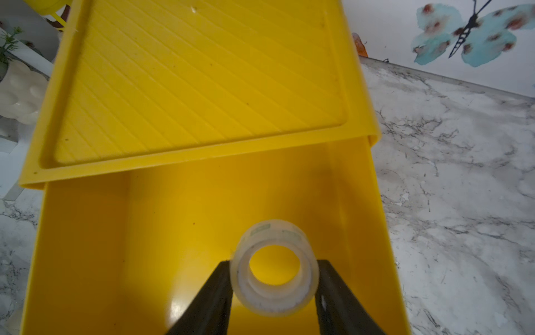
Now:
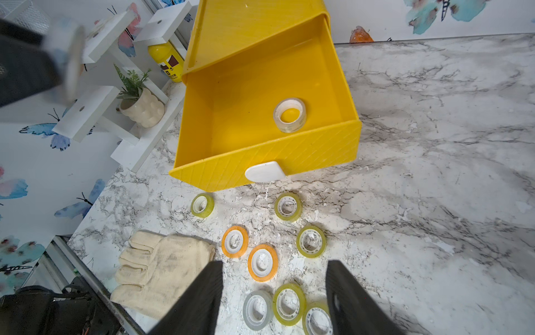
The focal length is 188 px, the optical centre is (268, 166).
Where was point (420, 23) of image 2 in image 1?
[426, 53]
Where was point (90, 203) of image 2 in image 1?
out of view
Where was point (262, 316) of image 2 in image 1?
out of view
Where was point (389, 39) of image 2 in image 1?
[386, 60]
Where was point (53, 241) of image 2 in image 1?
out of view
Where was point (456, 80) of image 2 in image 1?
[454, 144]
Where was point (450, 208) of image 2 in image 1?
[433, 313]
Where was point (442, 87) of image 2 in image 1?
[439, 150]
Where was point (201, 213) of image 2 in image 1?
hidden
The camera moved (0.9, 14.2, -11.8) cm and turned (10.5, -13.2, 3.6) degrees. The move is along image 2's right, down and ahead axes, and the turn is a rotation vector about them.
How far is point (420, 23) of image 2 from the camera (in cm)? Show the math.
Match in image 1: (426, 53)
Lens distortion: small, but non-square pixels can throw off triangulation
Depth by eye ~ 40.9 cm
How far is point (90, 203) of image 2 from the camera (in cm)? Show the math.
Match in image 1: out of view, so can't triangulate
Depth by eye ~ 61.0 cm
